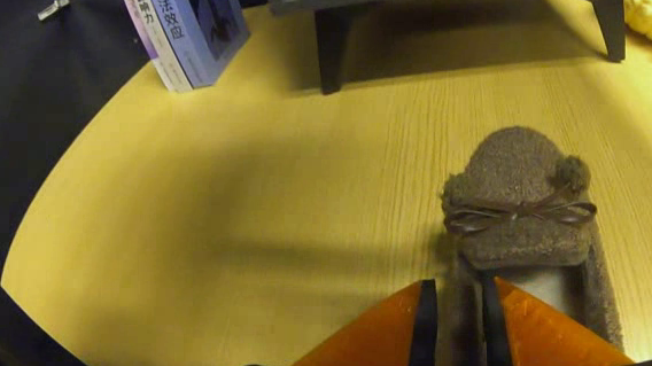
From the wooden tabletop located at column 232, row 205 to the surface at column 287, row 199 it is 52 millimeters.
From the surface at column 211, row 72 to the surface at column 369, row 85 it is 236 millimeters.
From the surface at column 381, row 291 to the surface at column 499, row 4 it is 469 millimeters.
From the surface at column 564, row 132 to the surface at column 226, row 131 it is 331 millimeters.
Between the surface at column 369, row 85 and the wooden tabletop located at column 232, row 205, the more distant from the lens is the surface at column 369, row 85.
The range from the camera to the surface at column 381, row 291 is 228 millimeters.
